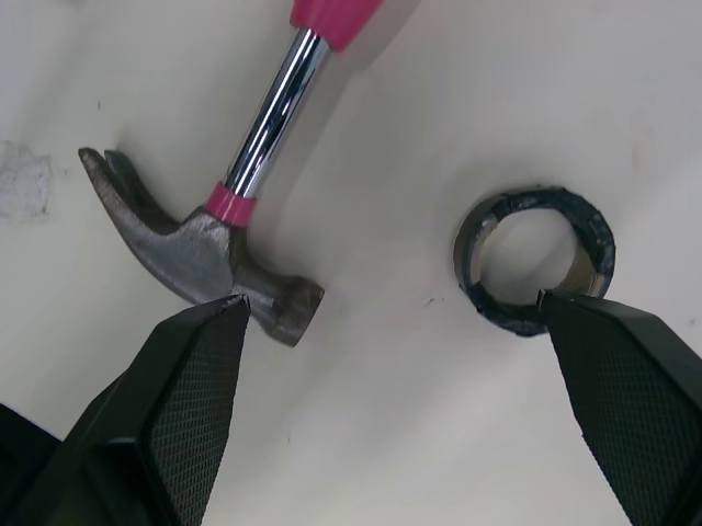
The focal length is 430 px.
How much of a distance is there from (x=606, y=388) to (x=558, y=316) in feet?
0.07

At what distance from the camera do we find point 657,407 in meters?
0.06

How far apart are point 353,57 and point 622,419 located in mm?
100

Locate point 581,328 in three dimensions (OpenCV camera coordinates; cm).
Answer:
(4.5, 1.3, 8.5)

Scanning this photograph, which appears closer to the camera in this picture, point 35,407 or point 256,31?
point 256,31

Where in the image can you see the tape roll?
(471, 264)

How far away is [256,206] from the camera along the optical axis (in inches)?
4.87

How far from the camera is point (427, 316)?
128 mm

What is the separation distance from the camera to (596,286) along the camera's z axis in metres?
0.11

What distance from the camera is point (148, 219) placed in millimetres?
116

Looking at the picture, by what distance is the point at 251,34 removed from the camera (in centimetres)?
11.3

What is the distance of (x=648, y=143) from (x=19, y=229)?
0.602 feet

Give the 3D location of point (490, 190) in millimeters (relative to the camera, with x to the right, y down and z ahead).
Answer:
(38, -21, 119)

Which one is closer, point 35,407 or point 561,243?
point 561,243

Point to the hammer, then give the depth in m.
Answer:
(199, 258), 0.115 m

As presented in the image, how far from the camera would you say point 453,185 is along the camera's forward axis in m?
0.12

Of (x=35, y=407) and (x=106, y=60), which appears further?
(x=35, y=407)

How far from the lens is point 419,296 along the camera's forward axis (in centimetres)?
12.7

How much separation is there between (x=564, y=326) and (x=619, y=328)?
19 mm
